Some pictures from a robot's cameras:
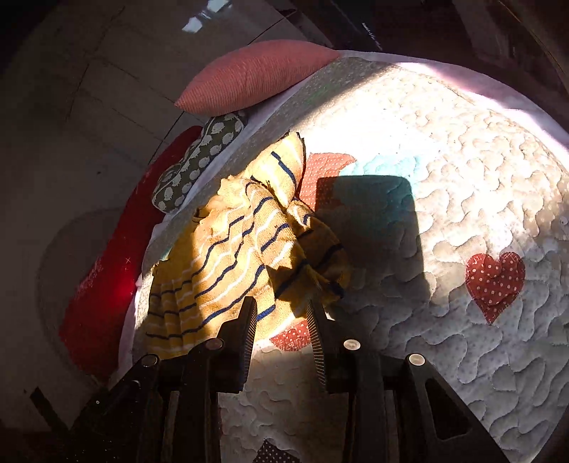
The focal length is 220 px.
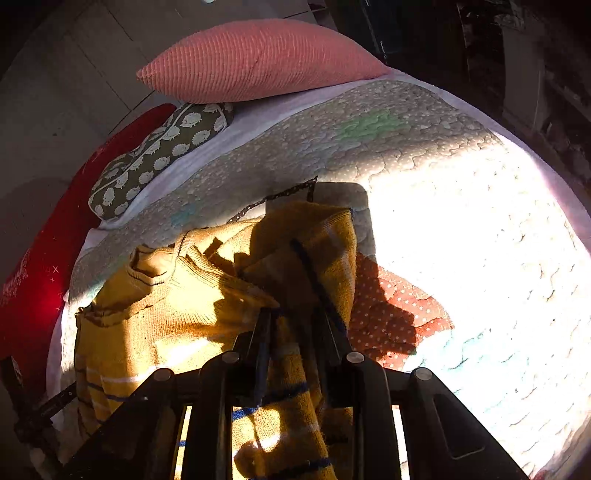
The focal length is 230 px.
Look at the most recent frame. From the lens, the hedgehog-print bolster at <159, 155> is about 15.4 inches away.
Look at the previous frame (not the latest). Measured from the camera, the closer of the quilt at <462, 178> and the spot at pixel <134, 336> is the quilt at <462, 178>.
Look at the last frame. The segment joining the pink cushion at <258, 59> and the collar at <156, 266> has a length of 12.9 inches.
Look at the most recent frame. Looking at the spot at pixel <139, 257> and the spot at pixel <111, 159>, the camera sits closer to the spot at pixel <139, 257>.
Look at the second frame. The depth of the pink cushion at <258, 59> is 9.7 inches.
